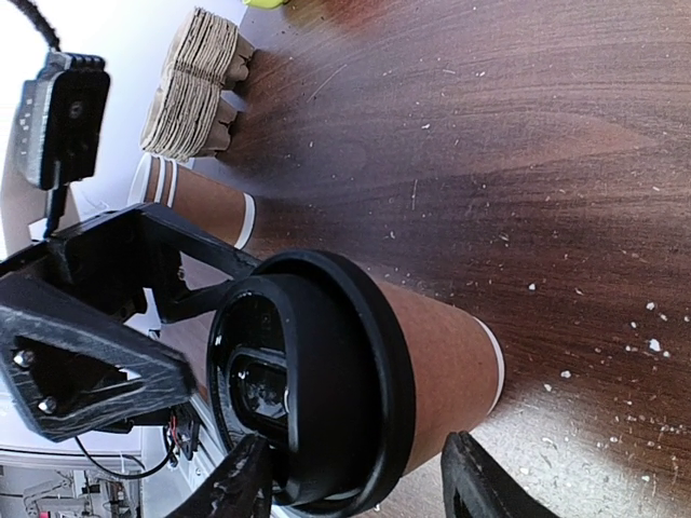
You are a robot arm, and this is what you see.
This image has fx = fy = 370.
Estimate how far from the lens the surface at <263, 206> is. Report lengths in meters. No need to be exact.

0.34

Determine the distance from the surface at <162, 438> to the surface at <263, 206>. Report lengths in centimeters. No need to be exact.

44

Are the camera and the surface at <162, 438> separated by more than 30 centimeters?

Yes.

